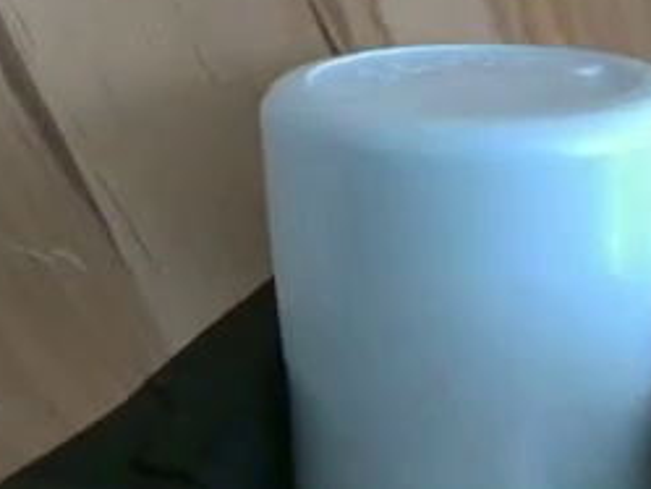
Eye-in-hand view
Find a white bottle. Give the pixel, then the depth in mm. Answer 'skip' if you can't see it. 474,304, 71 millimeters
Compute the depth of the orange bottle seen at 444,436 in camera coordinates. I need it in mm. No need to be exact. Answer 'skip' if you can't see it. skip
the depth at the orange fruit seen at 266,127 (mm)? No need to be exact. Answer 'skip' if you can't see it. skip
Please tell me the depth of point 346,184 as seen from the camera. I need it in mm. No need to be exact. 71
